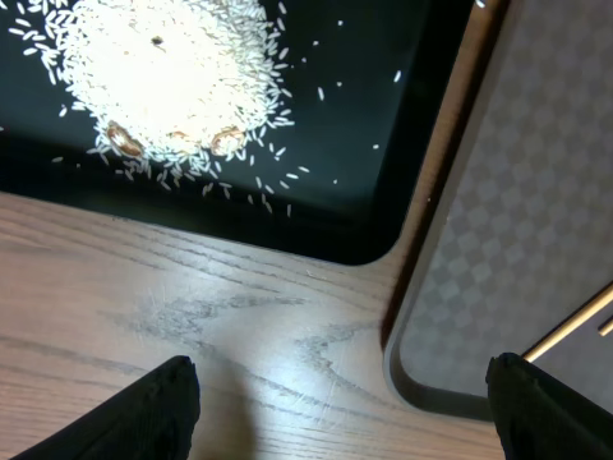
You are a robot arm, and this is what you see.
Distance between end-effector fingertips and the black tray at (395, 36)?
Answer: 0.198 metres.
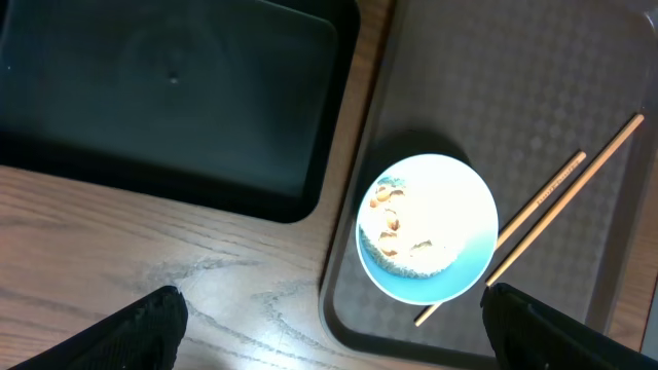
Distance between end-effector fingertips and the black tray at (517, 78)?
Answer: 0.322 metres.
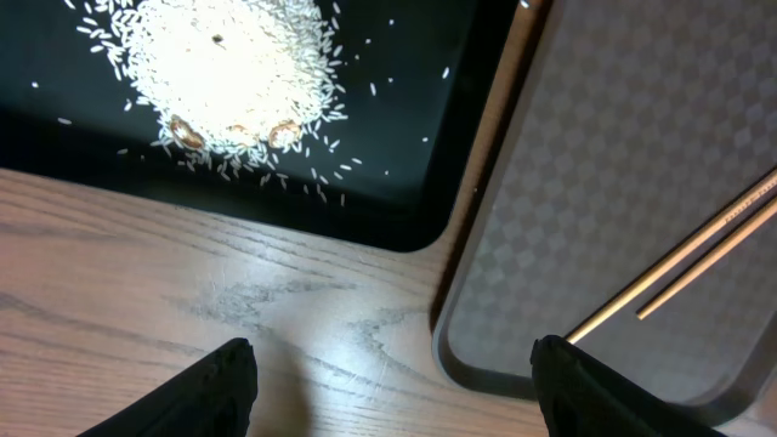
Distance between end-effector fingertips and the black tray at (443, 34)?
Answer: 0.198 metres.
